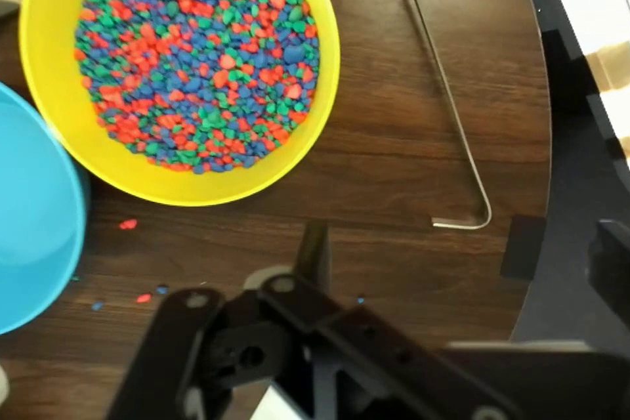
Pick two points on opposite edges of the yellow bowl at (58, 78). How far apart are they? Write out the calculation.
True size ≈ 17.1 cm
Edge pixels: (25, 77), (338, 77)
Size in pixels = 338 − 25 = 313 px
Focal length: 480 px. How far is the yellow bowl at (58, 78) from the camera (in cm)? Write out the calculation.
Depth = focal length × true size / size in pixels = 480 × 17.1 / 313 = 26.2 cm
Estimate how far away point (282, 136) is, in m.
0.30
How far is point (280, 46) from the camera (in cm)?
29.6
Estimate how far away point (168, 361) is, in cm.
8.9
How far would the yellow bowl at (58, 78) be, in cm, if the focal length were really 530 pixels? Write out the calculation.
Depth = focal length × true size / size in pixels = 530 × 17.1 / 313 = 29.0 cm
